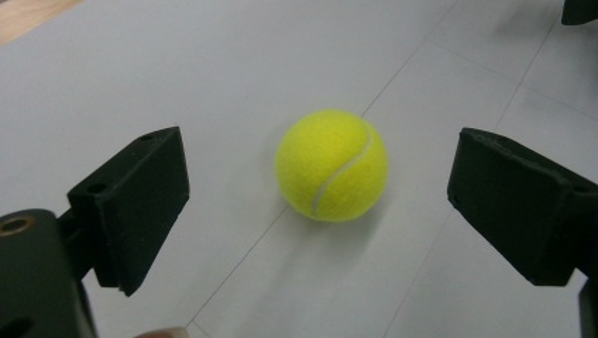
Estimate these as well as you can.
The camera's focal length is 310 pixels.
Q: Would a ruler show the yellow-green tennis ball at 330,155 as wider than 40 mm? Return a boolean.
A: True
